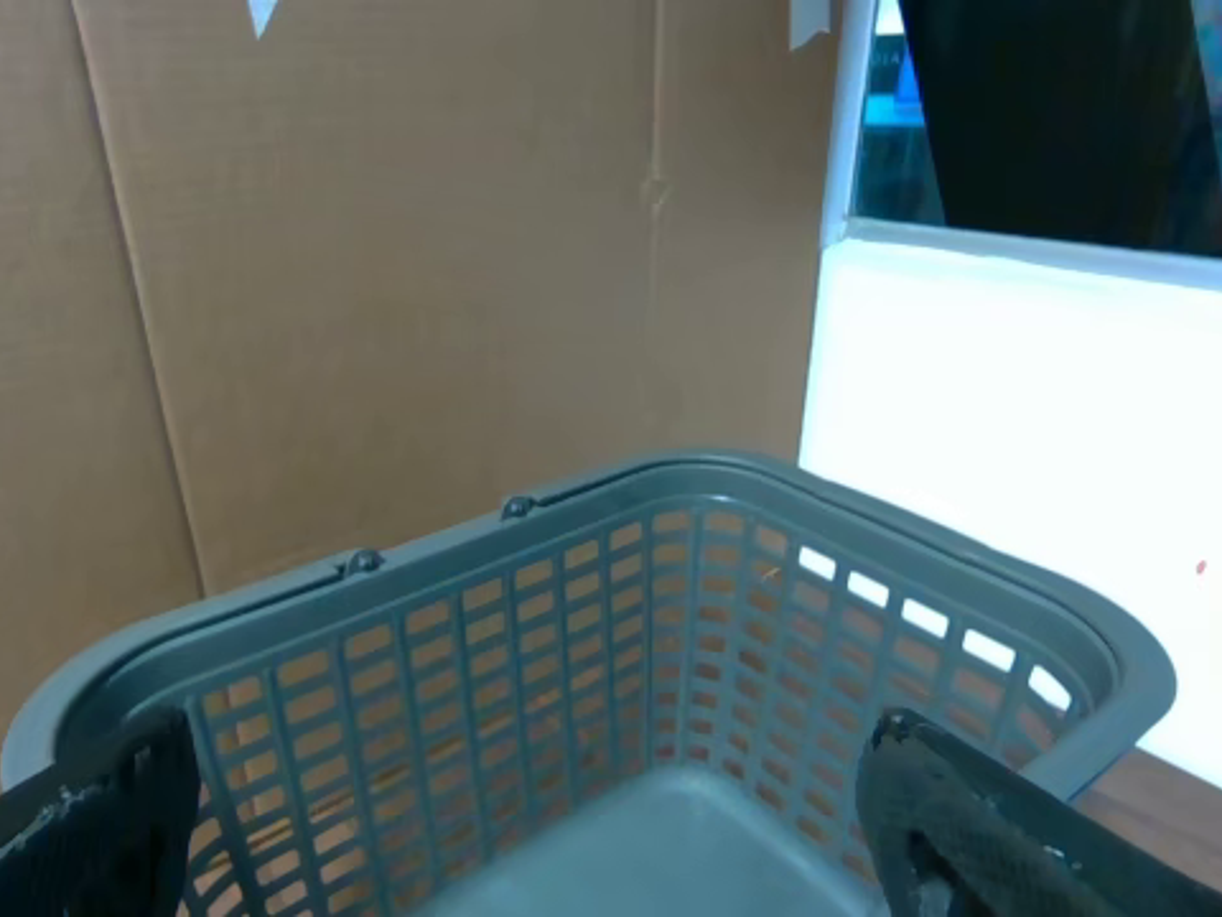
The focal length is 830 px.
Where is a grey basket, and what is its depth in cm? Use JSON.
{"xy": [696, 607], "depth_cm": 54.9}
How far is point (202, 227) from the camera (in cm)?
43.5
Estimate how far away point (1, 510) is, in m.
0.42
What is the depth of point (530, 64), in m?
0.52
